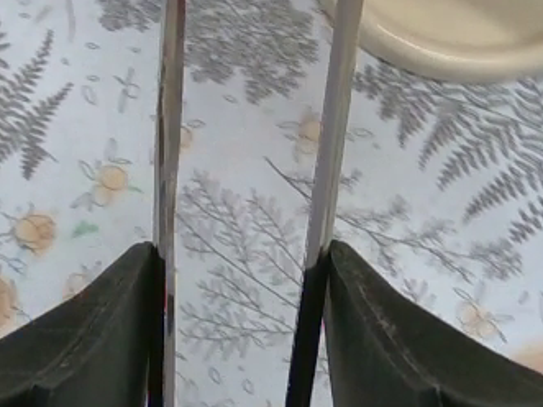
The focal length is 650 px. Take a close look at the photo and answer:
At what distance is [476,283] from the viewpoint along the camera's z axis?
0.945 feet

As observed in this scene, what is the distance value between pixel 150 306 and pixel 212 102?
0.618ft

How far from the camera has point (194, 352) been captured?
0.290 metres

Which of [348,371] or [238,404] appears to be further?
[238,404]

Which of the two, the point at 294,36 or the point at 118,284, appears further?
the point at 294,36

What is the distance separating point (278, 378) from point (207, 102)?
12.8 centimetres

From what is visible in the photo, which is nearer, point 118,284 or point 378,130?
point 118,284

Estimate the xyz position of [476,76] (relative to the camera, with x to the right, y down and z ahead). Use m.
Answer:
(0.091, -0.056, 0.286)

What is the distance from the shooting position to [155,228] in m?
0.273

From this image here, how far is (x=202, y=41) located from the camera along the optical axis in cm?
29.8

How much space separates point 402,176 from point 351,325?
0.646 ft

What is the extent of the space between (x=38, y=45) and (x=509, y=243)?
0.236 m

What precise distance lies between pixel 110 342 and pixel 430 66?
0.229m

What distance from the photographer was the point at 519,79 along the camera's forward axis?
0.292 metres

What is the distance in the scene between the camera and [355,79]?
0.968ft

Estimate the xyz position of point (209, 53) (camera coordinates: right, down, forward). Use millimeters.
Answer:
(-29, -70, 298)

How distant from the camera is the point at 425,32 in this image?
28.7 centimetres

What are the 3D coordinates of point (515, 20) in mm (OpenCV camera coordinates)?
(110, -82, 289)

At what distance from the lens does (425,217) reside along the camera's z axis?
29.0 centimetres

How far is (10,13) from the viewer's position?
0.302m

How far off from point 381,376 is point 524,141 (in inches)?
9.33
